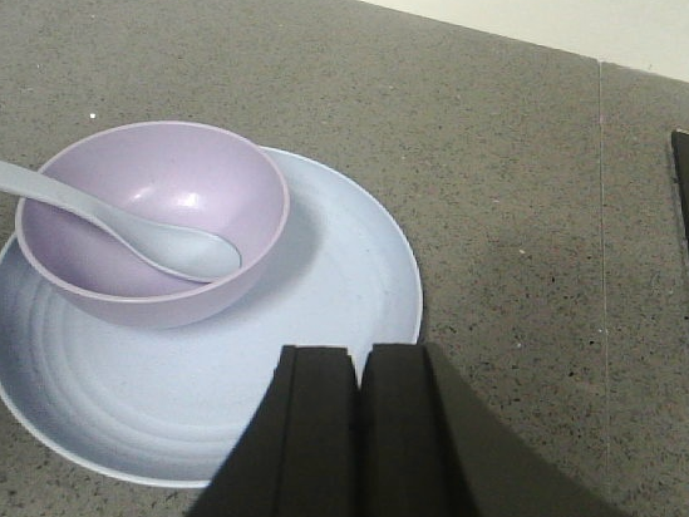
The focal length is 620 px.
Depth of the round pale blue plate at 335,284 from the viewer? 36.2cm
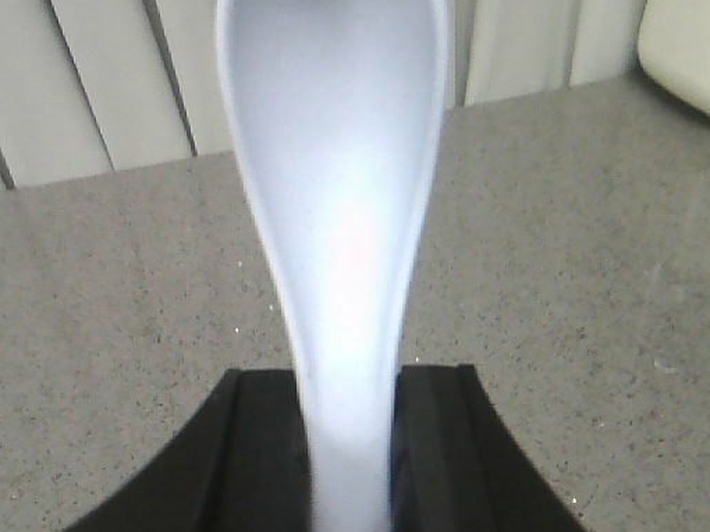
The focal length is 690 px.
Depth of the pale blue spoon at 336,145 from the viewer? 11.6cm
